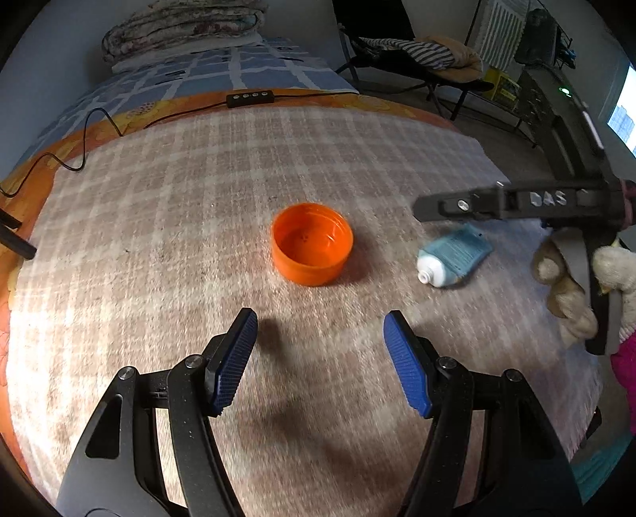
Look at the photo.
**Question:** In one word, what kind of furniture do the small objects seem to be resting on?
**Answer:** Bed

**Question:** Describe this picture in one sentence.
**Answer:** A black gripper with blue-padded fingers faces a small round orange container and a light-blue tube with a white cap on a checked cloth, while a gloved hand holds another black device at the right.

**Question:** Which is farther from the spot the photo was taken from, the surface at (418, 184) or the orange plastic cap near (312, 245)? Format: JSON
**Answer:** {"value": "surface at (418, 184)"}

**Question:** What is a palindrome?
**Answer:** A palindrome is a word or phrase that reads the same forwards and backwards, such as "level".

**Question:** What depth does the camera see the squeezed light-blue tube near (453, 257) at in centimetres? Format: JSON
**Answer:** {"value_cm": 16.3}

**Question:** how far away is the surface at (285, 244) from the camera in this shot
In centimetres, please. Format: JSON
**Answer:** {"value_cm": 14.9}

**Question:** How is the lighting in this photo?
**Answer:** Soft and fairly dim, with shadows

